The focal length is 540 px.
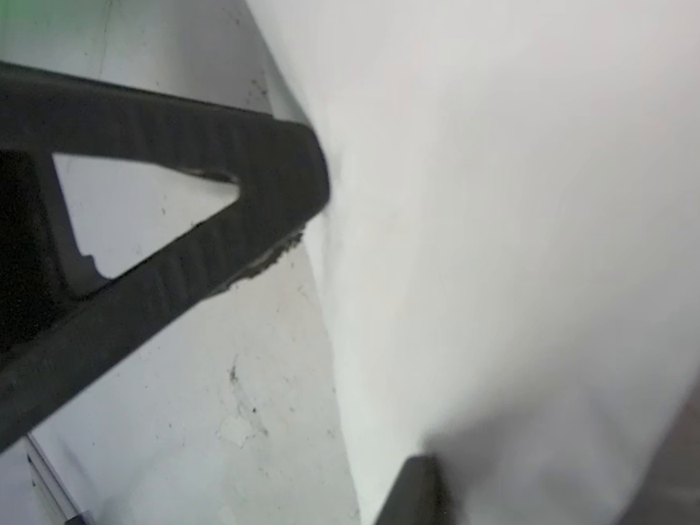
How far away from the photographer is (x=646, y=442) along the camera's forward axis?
0.257ft

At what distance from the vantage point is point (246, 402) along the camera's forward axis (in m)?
0.199

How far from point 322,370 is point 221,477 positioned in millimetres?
100

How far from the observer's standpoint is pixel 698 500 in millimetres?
76

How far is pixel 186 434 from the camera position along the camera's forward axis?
0.839 feet

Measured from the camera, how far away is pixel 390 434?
114 mm

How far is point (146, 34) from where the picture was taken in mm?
195

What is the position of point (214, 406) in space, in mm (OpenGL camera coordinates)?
(-46, -47, -224)

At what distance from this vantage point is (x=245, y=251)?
10.0cm

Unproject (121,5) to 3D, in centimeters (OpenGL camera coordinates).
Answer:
(-8.0, 8.8, -20.8)

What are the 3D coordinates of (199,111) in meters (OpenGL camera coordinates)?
(-0.023, 0.023, -0.092)

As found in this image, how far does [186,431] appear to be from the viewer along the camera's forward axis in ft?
0.837

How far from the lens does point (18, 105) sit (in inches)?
3.48
